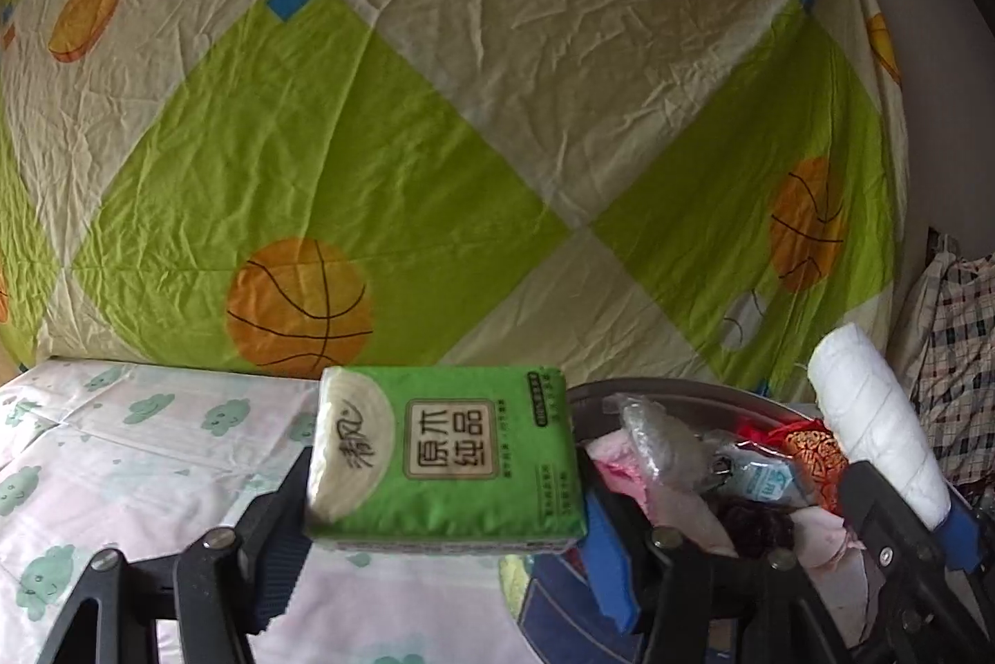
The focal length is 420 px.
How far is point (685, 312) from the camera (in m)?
0.39
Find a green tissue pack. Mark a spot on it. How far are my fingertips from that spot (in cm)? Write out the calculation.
Where the fingertips would meet: pixel (442, 456), depth: about 13.1 cm
Green tissue pack: pixel (426, 458), depth: about 9.9 cm
Ahead = object depth - fingertip depth = 9.9 - 13.1 = -3.2 cm
Right of the fingertips: about -0.4 cm
Down from the fingertips: about -0.8 cm
Straight-line distance = sqrt(ahead^2 + right^2 + down^2) = sqrt((-3.2)^2 + (-0.4)^2 + (-0.8)^2) = 3.3 cm
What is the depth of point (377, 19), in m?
0.27
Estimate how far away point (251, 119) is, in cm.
30.2
